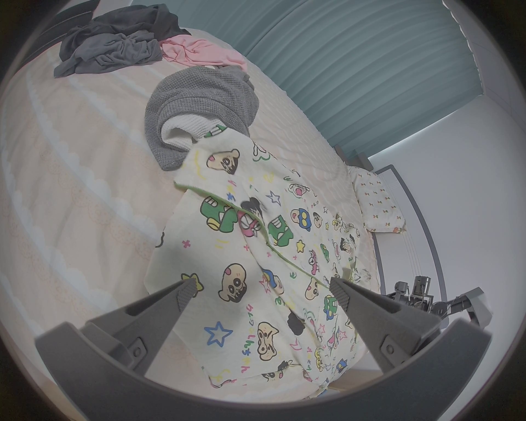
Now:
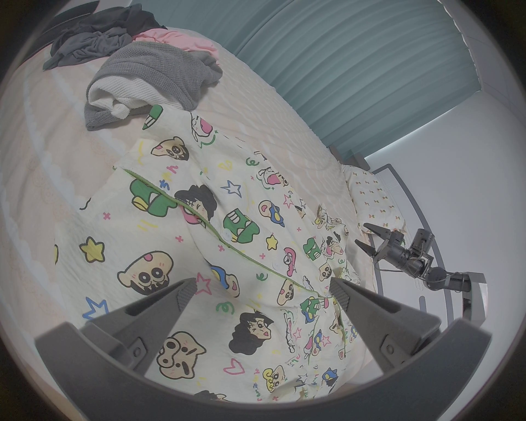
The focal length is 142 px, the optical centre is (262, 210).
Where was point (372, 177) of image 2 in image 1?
[376, 178]
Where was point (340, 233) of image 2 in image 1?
[354, 236]
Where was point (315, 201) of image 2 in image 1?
[334, 210]
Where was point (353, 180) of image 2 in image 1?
[358, 181]
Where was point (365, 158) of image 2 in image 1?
[368, 158]
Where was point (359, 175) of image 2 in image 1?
[364, 176]
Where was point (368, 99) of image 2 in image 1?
[374, 102]
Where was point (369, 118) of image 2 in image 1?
[373, 120]
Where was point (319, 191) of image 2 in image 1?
[335, 200]
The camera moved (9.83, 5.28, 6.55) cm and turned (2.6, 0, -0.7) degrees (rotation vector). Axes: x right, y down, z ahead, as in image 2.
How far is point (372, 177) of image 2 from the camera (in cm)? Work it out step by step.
In image 1: (376, 178)
Lens distortion: too large to triangulate
Depth: about 106.0 cm
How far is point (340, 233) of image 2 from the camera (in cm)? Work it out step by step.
In image 1: (354, 236)
Lens distortion: too large to triangulate
Depth: about 40.9 cm
